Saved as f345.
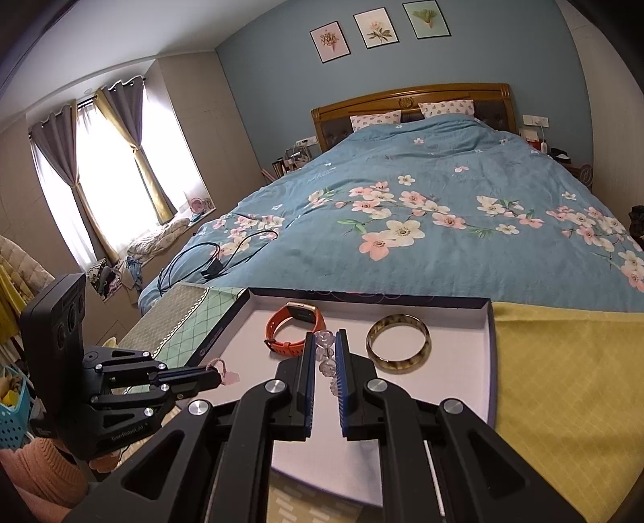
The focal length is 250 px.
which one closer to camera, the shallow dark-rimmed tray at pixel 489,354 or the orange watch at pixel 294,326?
shallow dark-rimmed tray

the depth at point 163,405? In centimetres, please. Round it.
13

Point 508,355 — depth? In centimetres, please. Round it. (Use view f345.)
17

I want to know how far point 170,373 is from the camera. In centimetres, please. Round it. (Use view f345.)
16

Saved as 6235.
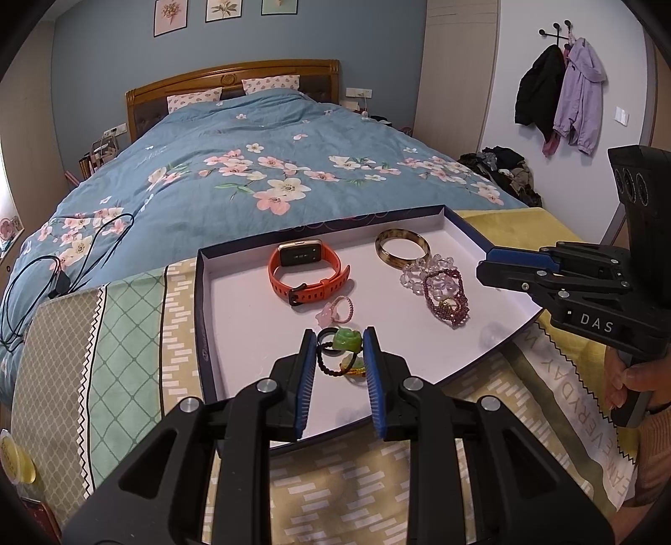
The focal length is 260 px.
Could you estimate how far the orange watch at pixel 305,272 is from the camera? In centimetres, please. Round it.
25

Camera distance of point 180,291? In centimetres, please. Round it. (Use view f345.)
46

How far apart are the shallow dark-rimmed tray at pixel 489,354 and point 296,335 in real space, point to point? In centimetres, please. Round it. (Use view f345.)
20

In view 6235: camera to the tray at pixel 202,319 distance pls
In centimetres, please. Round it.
17

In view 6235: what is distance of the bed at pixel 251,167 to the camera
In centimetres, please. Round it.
58

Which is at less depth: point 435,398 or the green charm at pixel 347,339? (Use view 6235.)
point 435,398

